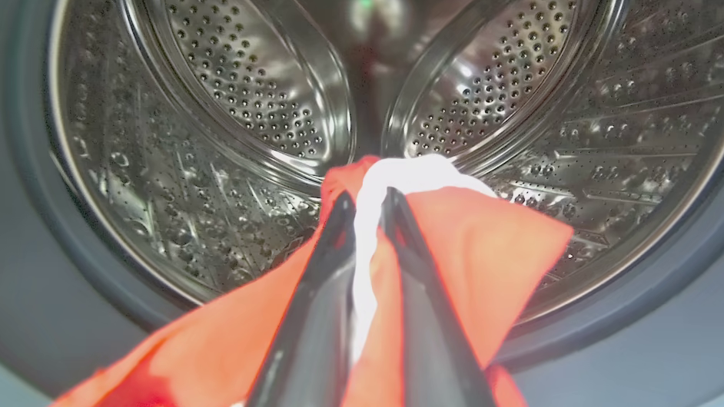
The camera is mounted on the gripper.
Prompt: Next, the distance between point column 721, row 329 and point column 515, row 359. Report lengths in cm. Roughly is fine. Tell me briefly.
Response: Roughly 12 cm.

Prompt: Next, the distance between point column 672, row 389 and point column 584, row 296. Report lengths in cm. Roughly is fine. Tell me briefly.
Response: Roughly 8 cm.

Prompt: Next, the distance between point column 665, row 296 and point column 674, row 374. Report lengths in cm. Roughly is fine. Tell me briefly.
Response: Roughly 5 cm.

